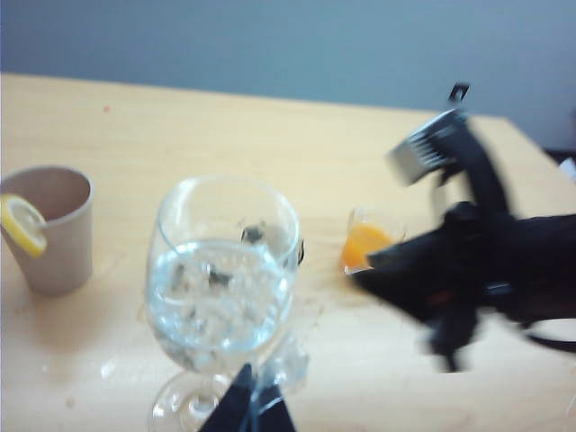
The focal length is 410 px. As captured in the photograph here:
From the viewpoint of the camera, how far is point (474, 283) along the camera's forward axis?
238mm

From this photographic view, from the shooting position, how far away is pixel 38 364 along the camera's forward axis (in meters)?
0.316

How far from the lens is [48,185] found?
35.1 centimetres

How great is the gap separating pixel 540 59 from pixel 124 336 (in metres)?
2.482

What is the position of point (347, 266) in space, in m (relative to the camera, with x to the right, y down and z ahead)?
(0.058, 0.056, 0.456)

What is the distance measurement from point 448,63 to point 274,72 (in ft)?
2.907

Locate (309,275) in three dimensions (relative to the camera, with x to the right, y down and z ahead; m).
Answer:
(0.015, 0.064, 0.443)

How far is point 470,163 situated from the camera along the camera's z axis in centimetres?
23.5

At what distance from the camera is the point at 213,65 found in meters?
1.700

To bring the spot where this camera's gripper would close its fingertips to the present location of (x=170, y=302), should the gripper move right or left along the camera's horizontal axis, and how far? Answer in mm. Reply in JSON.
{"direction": "left", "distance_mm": 49}

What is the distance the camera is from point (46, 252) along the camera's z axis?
0.317 meters

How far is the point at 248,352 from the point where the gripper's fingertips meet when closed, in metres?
0.109

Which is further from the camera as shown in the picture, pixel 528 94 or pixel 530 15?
pixel 528 94

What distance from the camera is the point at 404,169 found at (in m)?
0.253

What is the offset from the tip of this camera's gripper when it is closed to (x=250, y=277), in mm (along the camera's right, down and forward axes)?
(-13, -8, 105)

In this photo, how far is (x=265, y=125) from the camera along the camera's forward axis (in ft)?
2.204

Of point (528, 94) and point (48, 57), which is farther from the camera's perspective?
point (528, 94)

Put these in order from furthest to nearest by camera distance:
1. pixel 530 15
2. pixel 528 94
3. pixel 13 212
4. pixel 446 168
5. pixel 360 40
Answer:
pixel 528 94
pixel 530 15
pixel 360 40
pixel 13 212
pixel 446 168

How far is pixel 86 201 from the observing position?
326mm

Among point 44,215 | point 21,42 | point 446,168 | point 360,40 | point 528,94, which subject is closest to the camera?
point 446,168

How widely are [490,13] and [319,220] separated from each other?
1.887 meters

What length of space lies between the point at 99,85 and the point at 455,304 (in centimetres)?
63.7

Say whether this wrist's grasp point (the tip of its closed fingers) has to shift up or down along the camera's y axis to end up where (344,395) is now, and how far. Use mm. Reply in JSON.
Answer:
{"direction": "down", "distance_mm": 114}

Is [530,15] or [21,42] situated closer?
[21,42]

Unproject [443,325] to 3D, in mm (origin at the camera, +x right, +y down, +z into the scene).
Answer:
(82, 60, 227)

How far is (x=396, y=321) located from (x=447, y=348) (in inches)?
7.87

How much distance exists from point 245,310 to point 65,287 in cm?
24.2
